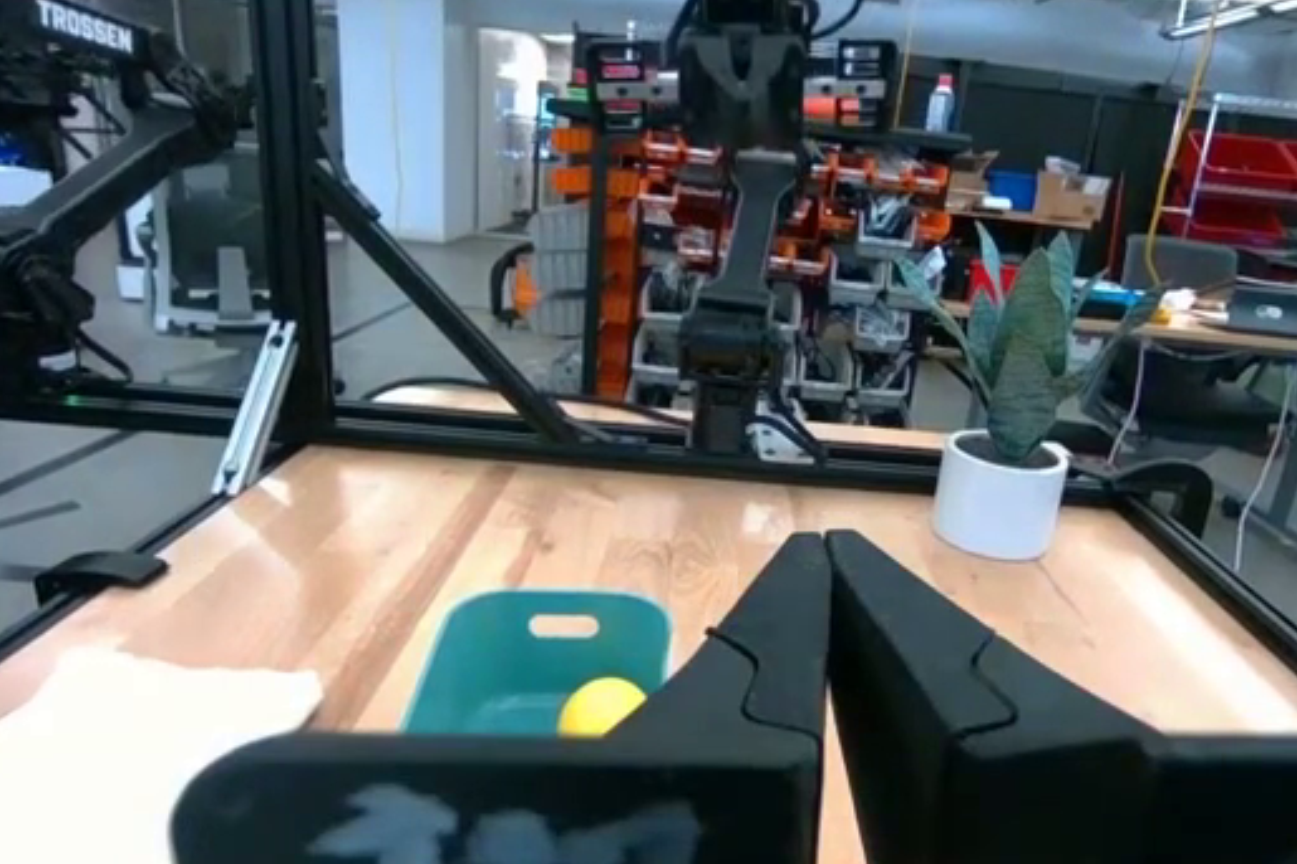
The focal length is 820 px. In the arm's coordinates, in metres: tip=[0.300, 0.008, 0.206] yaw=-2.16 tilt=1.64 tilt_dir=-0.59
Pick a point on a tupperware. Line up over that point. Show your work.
Tupperware: at (537, 661)
Going straight down, the gripper lands: below the image
Error right in the image ≈ -0.096 m
Error up in the image ≈ 0.253 m
Image right, in the arm's axes = (cos(yaw), sin(yaw)) = (cos(-2.16), sin(-2.16)) = (-0.556, -0.831)
Image up, in the arm's axes = (-sin(yaw), cos(yaw)) = (0.831, -0.556)
Move = error right · image right + error up · image up = -0.096 · (-0.556, -0.831) + 0.253 · (0.831, -0.556) = (0.264, -0.061) m
Target = tip + move = (0.300, 0.008) + (0.264, -0.061) = (0.564, -0.053) m
Length of the move = √(0.264² + (-0.061)²) = 0.271 m
Already lined up (within 0.02 m)? 0.271 ≥ 0.02, so no
